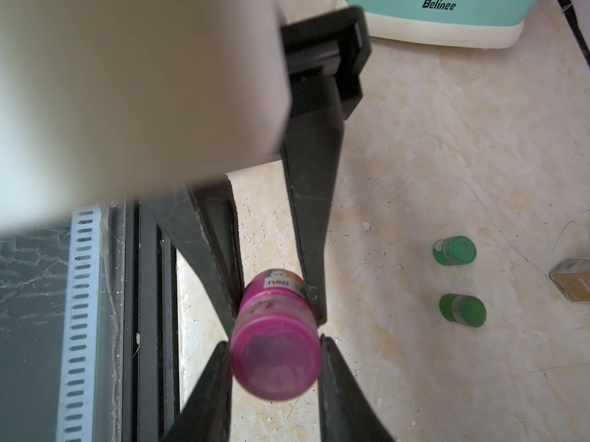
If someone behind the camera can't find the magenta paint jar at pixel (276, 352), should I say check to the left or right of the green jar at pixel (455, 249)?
left

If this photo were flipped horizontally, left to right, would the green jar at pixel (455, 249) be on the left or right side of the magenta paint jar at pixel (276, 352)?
left

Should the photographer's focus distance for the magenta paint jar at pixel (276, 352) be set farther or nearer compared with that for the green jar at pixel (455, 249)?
nearer

